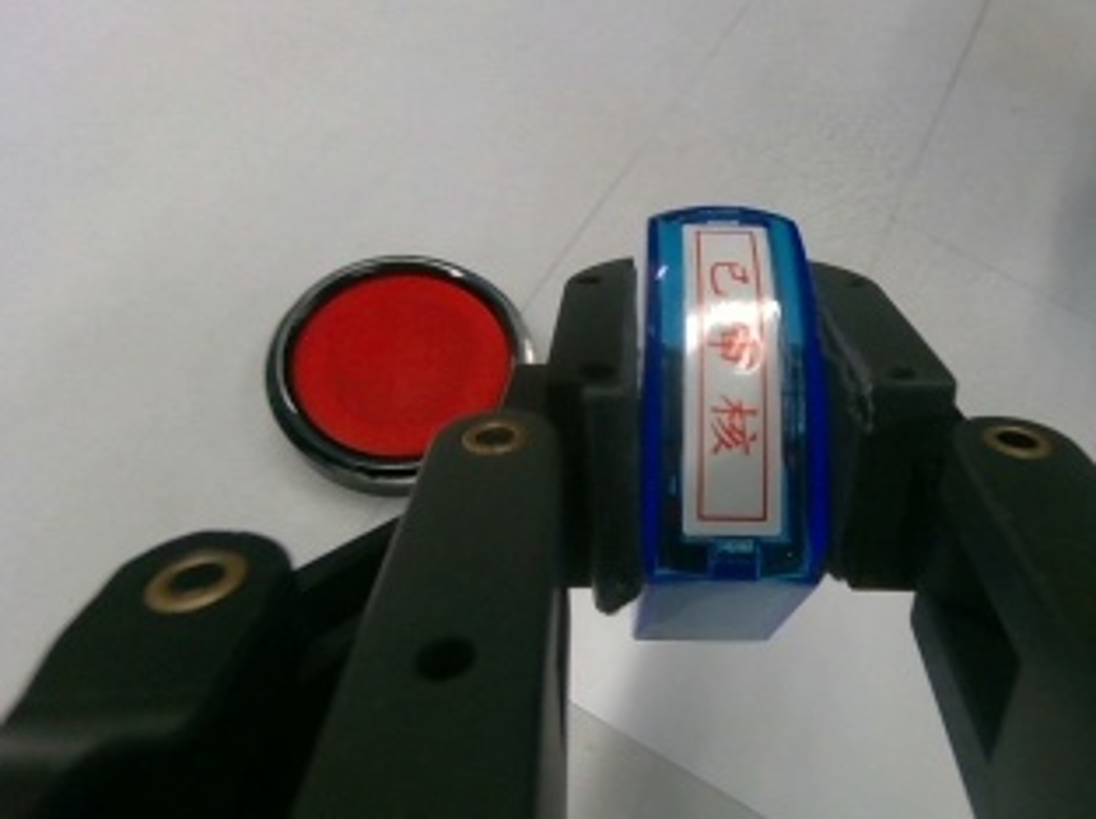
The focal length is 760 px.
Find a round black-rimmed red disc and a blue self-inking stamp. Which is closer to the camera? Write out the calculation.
Round black-rimmed red disc: at (400, 337), depth: about 20.6 cm
Blue self-inking stamp: at (730, 369), depth: about 9.2 cm
Depths: 9.2 < 20.6
Answer: blue self-inking stamp
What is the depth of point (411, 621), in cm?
5.5
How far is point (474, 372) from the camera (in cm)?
20.6
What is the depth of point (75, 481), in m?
0.186
